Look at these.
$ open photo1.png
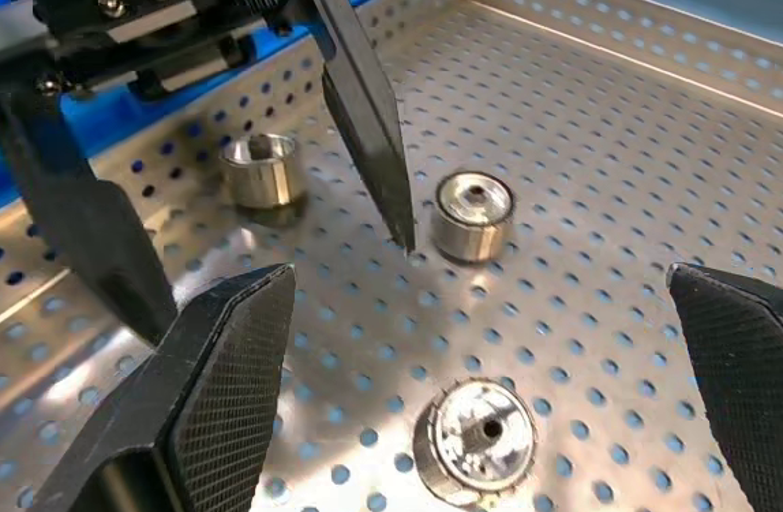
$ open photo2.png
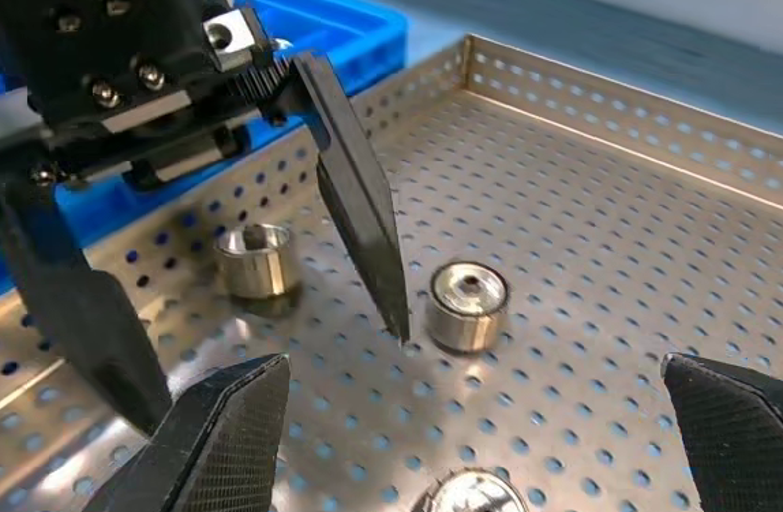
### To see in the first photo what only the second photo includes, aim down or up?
Up.

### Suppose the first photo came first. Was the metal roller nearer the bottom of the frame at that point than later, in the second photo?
No.

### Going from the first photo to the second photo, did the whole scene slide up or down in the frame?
Down.

